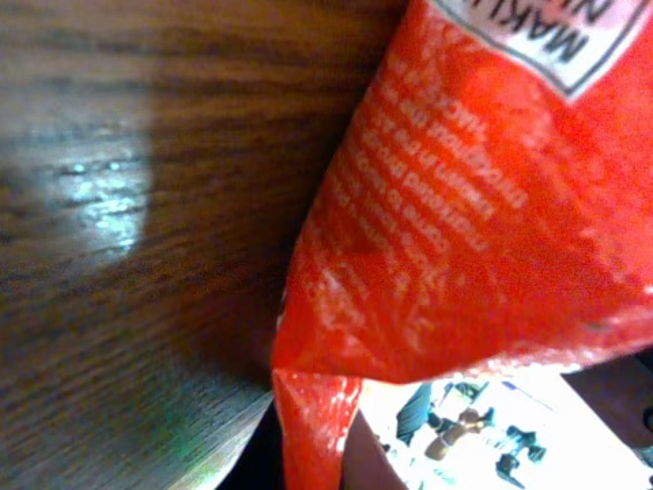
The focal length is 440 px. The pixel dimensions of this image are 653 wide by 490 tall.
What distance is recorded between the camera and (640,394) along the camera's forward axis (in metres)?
0.13

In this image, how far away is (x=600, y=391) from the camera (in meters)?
0.13

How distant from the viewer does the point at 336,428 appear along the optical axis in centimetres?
6.9

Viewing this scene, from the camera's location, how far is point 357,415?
75 mm

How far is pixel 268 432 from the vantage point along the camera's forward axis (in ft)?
0.23

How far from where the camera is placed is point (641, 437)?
4.78 inches
